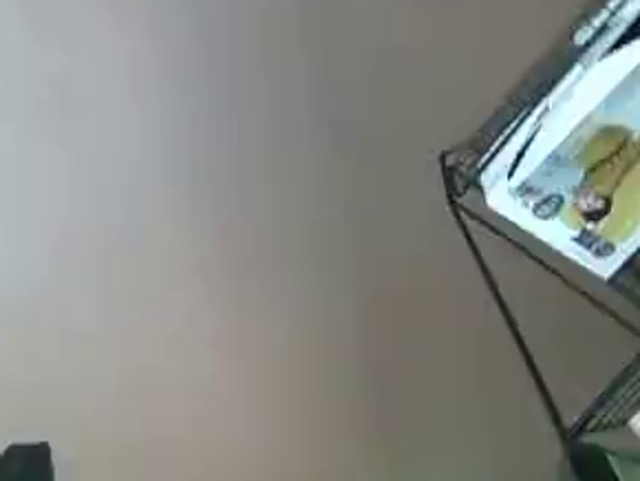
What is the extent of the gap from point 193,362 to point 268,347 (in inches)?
2.21

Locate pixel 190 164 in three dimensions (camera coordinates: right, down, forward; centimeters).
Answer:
(-8.2, -5.0, 55.1)

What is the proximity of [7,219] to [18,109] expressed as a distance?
81 millimetres

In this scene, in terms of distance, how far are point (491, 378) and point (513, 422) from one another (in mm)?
43

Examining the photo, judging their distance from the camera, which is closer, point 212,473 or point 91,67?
point 91,67

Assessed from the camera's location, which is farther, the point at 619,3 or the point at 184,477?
the point at 184,477

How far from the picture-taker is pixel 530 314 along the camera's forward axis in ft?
1.924

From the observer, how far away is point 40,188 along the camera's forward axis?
0.567 meters

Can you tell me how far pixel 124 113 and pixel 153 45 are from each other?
0.163 ft

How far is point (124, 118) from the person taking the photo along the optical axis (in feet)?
1.767

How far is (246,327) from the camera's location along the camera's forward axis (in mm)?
608

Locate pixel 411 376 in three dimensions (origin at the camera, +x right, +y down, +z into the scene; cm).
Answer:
(6.6, 9.5, 61.8)

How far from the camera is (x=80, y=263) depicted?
23.33 inches

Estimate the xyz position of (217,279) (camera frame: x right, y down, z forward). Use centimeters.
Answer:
(-6.9, 2.5, 59.1)

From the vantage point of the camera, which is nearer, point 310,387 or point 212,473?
point 310,387

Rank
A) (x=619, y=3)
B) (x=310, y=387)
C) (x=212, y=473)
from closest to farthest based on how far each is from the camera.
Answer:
(x=619, y=3) < (x=310, y=387) < (x=212, y=473)

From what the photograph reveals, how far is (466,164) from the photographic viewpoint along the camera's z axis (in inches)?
21.10

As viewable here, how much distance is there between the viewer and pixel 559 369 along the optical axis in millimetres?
606

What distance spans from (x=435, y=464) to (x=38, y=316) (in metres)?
0.308

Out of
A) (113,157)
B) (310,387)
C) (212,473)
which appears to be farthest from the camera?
(212,473)

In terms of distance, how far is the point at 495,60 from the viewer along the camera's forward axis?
0.503 metres

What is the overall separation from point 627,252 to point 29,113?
37.8cm

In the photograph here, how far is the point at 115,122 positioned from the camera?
0.541 m
